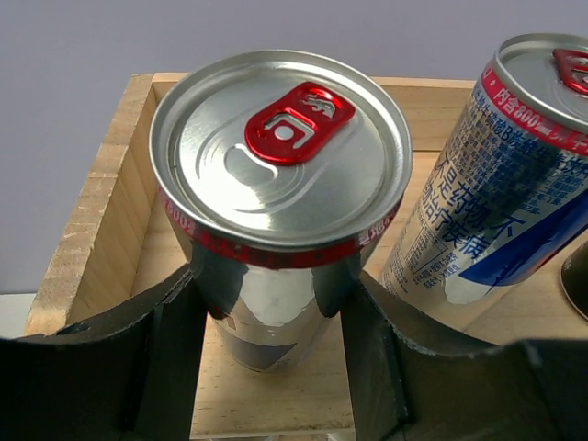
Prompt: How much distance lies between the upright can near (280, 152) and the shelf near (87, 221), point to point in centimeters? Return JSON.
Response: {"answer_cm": 12.5}

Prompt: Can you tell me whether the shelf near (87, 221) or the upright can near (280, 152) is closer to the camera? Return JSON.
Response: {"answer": "upright can"}

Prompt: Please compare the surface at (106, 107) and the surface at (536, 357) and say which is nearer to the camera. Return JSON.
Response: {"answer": "surface at (536, 357)"}

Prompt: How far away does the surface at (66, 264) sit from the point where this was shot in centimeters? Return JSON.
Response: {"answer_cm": 14.5}

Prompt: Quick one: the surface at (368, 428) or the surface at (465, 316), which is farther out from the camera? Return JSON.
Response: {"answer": "surface at (465, 316)"}

